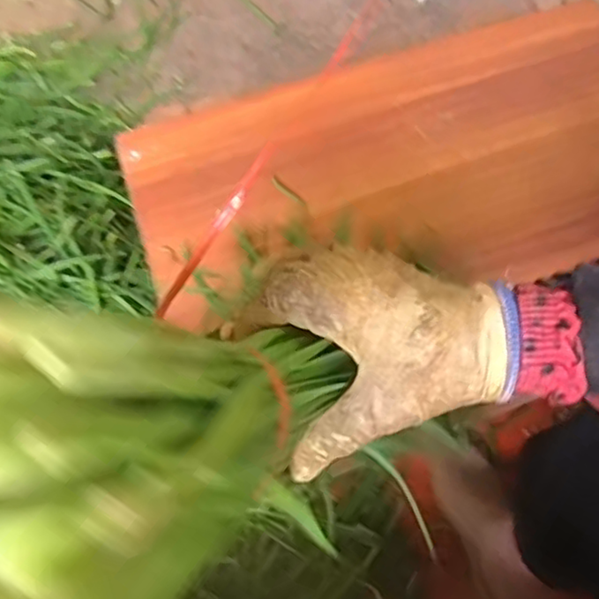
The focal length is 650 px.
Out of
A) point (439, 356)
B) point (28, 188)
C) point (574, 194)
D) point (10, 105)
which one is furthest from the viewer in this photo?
point (10, 105)

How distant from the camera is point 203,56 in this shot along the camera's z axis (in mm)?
1126

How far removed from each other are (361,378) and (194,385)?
10.7 centimetres

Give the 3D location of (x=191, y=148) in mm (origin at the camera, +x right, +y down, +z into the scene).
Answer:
(-106, -151, 647)

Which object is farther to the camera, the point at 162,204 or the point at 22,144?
the point at 22,144

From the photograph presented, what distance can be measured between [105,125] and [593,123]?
75.5cm

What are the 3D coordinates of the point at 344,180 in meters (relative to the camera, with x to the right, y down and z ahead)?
(0.044, -0.117, 0.626)

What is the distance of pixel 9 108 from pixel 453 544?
36.17 inches

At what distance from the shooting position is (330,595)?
74.8 centimetres

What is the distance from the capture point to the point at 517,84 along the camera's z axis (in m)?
0.667

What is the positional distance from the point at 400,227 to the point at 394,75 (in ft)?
0.585

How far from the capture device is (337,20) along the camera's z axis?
1108 mm

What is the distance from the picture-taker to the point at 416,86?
26.27 inches

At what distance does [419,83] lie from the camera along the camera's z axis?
0.669 meters

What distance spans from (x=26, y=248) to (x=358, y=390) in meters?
0.703

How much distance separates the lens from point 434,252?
2.004 feet

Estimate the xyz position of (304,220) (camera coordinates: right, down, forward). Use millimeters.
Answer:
(6, -76, 621)

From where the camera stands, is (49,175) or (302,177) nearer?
(302,177)

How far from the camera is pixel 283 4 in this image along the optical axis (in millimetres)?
1149

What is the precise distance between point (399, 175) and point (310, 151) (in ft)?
0.300

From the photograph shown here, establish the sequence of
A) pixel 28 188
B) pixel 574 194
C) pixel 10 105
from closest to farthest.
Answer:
pixel 574 194 < pixel 28 188 < pixel 10 105

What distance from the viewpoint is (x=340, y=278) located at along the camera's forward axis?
293 millimetres

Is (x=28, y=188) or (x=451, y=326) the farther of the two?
(x=28, y=188)
